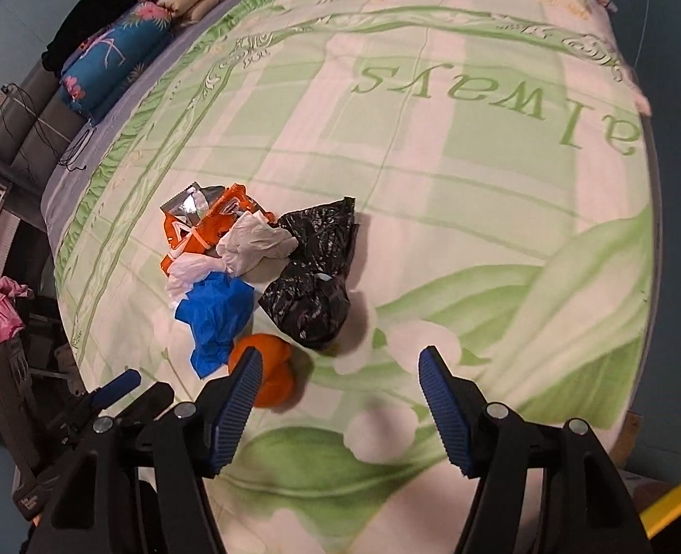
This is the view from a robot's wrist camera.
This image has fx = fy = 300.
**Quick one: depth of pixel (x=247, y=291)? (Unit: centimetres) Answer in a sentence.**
In camera coordinates, pixel (x=247, y=291) has a depth of 24.5 centimetres.

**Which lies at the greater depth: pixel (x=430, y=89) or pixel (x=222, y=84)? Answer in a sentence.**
For pixel (x=430, y=89) versus pixel (x=222, y=84), the deeper object is pixel (x=222, y=84).

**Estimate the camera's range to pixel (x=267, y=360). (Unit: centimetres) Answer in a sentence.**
In this image, the depth of pixel (x=267, y=360) is roughly 19.5 centimetres.

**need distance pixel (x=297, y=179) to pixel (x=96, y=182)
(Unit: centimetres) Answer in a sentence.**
A straight line from pixel (x=297, y=179) to pixel (x=96, y=182) would be 72.4 centimetres long.

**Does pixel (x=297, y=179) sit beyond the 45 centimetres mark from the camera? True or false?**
false

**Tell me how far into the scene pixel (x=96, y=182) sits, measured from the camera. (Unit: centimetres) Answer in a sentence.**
From the lens, pixel (x=96, y=182) is about 59.9 centimetres away.

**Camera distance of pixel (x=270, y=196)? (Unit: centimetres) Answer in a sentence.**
The estimated depth of pixel (x=270, y=196) from the camera is 29.9 centimetres.

